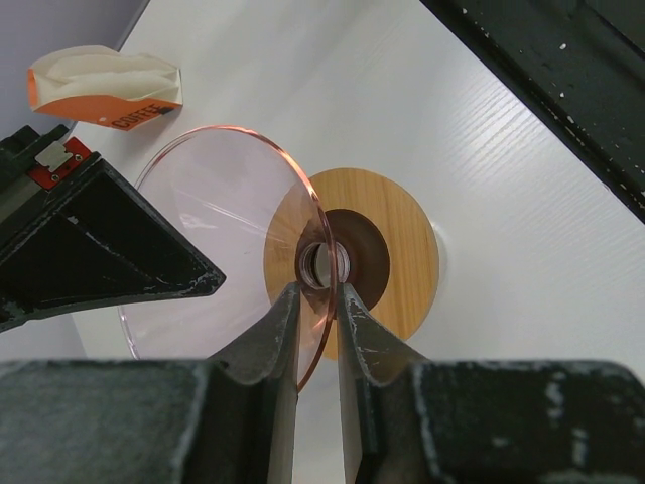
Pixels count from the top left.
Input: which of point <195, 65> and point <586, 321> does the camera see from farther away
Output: When point <195, 65> and point <586, 321> are compared by camera distance, the farther is point <195, 65>.
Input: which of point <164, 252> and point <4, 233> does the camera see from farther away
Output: When point <164, 252> and point <4, 233> are compared by camera distance, the farther is point <164, 252>.
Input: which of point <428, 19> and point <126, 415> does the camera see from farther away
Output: When point <428, 19> and point <126, 415> are compared by camera distance, the farther is point <428, 19>.
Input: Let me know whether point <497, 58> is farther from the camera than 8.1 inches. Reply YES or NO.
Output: YES.
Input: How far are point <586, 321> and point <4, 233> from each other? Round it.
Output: Point <586, 321> and point <4, 233> are 14 inches apart.
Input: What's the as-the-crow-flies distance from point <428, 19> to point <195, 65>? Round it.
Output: From point <428, 19> to point <195, 65> it is 12 inches.
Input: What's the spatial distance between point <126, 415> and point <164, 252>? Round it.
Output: The direct distance between point <126, 415> and point <164, 252> works out to 6 inches.
